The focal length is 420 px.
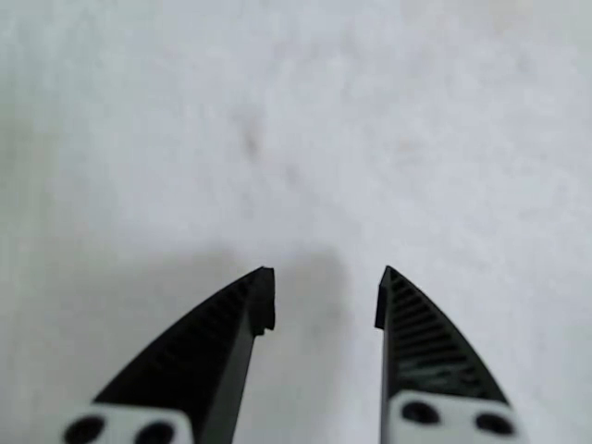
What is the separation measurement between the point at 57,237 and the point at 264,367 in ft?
0.30

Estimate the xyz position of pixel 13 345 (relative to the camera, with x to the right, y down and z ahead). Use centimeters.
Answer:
(-10.1, 4.4, 14.9)

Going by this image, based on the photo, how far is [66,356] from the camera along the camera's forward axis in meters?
0.15

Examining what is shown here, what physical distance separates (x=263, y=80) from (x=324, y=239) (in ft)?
0.22

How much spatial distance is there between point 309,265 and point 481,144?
0.266ft

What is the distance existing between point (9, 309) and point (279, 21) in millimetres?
149

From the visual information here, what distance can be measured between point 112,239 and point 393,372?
0.12 m

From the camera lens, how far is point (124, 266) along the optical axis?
0.15 metres

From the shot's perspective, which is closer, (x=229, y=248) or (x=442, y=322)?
(x=442, y=322)

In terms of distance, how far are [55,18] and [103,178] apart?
0.232ft

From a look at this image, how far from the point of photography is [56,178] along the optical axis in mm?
160

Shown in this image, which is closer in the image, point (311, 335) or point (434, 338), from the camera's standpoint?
point (434, 338)

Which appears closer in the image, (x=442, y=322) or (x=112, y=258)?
(x=442, y=322)

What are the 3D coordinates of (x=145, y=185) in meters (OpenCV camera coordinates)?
(-0.057, -0.015, 0.159)

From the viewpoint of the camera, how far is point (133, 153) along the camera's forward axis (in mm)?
161

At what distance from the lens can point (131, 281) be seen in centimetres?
15.4

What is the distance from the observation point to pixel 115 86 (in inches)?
6.51

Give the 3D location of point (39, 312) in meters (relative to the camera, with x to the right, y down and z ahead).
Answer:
(-0.093, 0.032, 0.151)

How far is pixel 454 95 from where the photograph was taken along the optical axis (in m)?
0.17

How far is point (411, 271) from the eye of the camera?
0.508ft

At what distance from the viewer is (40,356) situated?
0.489 ft
